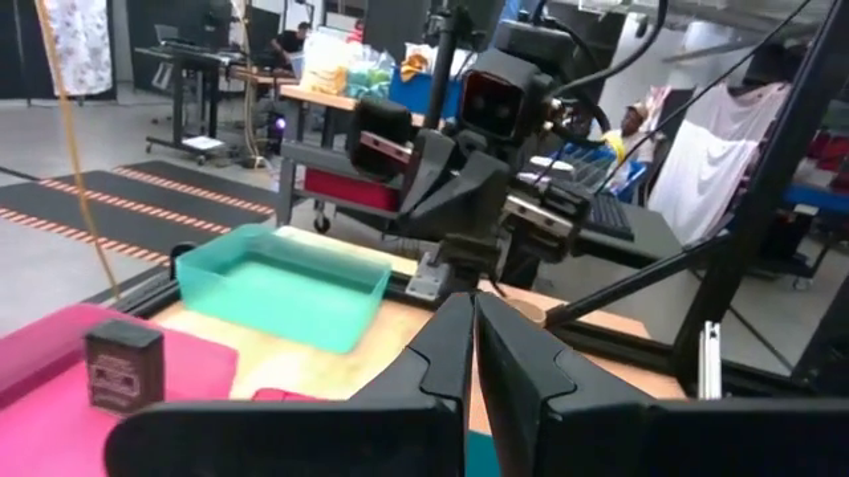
Operator: Would cropping away the left half of the photo leave the part of the pink tray near (55, 429) in it?
Robot: no
Operator: In standard image coordinates, is the x value of the dark box near (125, 351) greater than half the image width?
Robot: no
